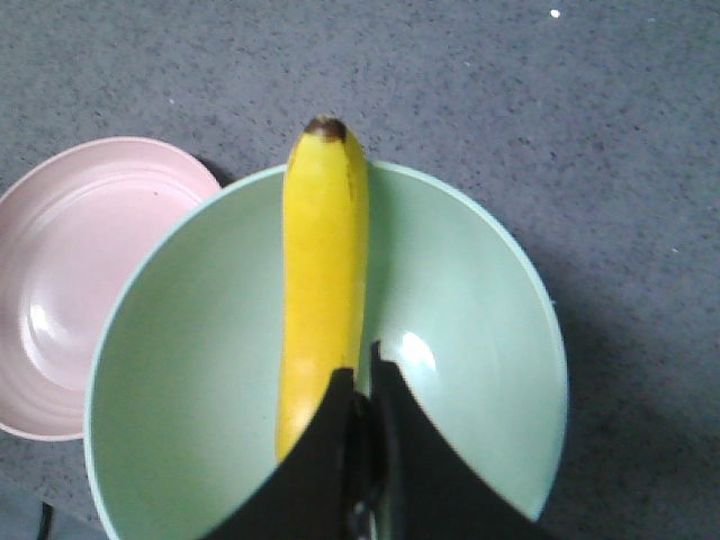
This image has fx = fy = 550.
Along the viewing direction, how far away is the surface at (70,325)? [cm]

It's about 36.2cm away.

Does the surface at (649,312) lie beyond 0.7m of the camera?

no

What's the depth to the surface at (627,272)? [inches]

Around 12.1in.

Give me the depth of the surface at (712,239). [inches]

12.0in.

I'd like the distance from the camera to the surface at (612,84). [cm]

34.8cm or so.

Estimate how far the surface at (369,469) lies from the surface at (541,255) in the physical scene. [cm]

Somewhere around 24.7cm.

